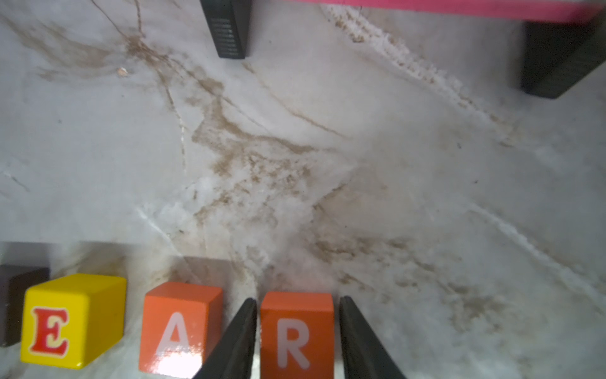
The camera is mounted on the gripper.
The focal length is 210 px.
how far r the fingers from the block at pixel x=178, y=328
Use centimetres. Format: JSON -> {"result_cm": 5.2}
